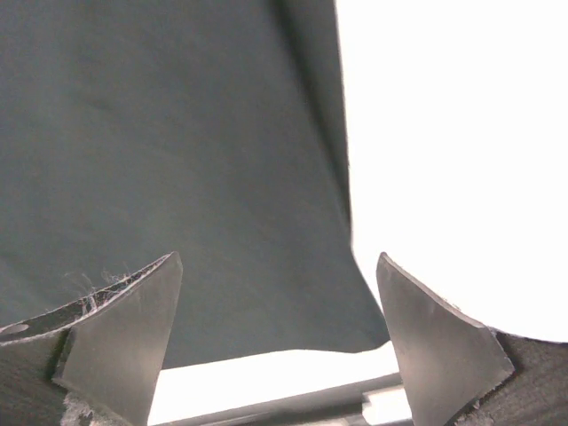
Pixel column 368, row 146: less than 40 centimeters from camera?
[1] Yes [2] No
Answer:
[1] Yes
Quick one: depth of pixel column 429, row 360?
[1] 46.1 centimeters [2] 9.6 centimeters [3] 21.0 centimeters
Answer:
[2] 9.6 centimeters
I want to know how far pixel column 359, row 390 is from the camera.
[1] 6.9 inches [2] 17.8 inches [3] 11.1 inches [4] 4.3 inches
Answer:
[3] 11.1 inches
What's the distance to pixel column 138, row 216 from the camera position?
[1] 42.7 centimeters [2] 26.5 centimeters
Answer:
[2] 26.5 centimeters
